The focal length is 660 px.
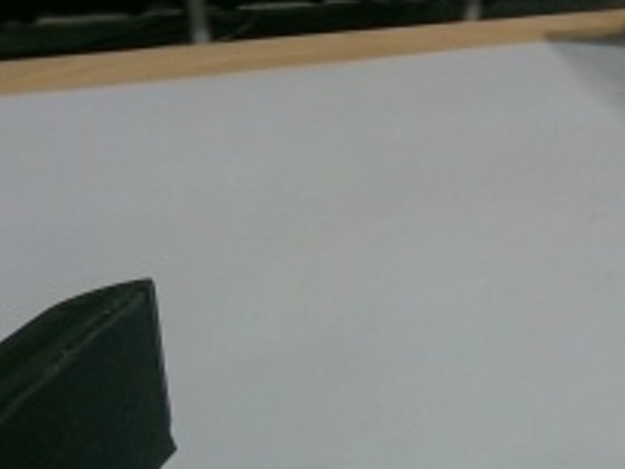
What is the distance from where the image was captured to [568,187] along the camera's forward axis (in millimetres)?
327

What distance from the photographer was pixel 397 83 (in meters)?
0.421

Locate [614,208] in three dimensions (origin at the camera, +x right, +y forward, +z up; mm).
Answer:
(150, 312, 14)

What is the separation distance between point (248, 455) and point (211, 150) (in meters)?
0.188

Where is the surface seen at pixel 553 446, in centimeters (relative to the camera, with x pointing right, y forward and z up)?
(7.9, 20.4, -7.0)

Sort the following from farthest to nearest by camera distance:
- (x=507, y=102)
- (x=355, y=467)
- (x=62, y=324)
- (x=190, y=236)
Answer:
(x=507, y=102)
(x=190, y=236)
(x=355, y=467)
(x=62, y=324)

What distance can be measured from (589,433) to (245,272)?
14.8 centimetres

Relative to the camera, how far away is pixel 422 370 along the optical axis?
0.233 m

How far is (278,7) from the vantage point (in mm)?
2184

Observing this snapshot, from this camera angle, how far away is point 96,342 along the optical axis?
7.6 centimetres

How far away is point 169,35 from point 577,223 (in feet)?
6.120

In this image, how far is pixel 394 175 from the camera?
0.336m

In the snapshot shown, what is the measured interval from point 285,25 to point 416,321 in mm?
1931

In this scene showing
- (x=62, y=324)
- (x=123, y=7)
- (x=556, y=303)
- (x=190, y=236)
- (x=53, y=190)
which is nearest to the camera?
(x=62, y=324)

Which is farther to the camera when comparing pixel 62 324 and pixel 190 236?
pixel 190 236

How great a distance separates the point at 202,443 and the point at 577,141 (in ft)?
0.883

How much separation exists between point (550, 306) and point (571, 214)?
0.070 meters

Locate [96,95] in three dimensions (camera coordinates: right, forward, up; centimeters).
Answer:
(-12.0, 40.5, 7.8)

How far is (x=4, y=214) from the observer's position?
0.314 m

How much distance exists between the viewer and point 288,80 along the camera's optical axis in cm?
42.2

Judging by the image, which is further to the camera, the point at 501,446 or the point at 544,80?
the point at 544,80

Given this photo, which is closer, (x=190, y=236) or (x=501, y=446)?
(x=501, y=446)

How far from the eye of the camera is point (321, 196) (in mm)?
322
